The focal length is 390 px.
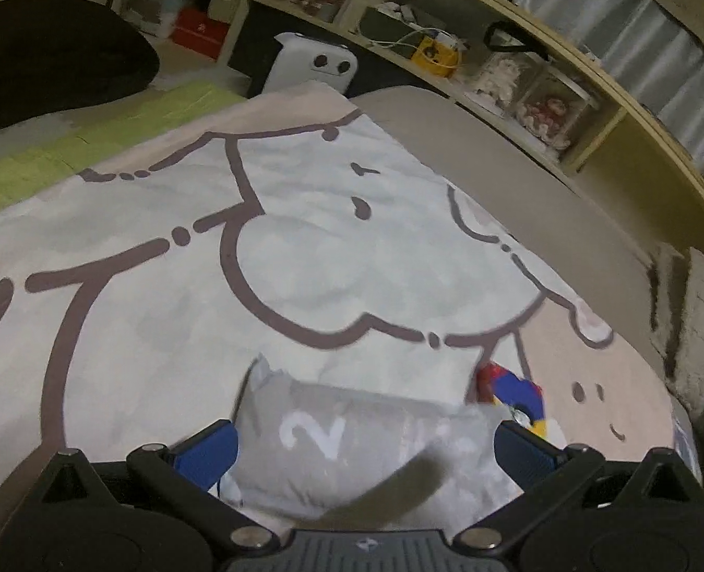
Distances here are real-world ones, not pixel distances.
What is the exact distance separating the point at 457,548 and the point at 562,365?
36.8cm

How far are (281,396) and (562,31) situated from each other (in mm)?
1285

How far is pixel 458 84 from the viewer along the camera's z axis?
0.92 meters

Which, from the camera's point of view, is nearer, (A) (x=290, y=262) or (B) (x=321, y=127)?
(A) (x=290, y=262)

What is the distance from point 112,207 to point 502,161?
712 mm

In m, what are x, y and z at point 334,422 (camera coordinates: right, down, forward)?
(-0.008, 0.063, 0.171)

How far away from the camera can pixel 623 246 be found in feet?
2.68

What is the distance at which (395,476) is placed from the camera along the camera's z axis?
0.16 meters

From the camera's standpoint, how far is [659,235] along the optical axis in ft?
3.22

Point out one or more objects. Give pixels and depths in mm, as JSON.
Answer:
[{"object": "grey pouch", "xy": [346, 453], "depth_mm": 162}, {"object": "cartoon blanket", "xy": [158, 292], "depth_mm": 201}, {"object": "red-yellow-blue card box", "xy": [511, 396], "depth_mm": 273}]

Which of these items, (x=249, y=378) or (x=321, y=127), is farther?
(x=321, y=127)

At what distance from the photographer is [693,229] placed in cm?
91.1

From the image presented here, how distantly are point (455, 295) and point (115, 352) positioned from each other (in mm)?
273

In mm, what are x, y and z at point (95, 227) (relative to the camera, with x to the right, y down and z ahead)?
(-156, -40, 200)

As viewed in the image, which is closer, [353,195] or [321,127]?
[353,195]

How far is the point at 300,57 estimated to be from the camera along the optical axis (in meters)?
0.77

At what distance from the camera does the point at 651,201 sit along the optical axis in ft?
3.14

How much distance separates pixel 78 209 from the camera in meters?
0.20
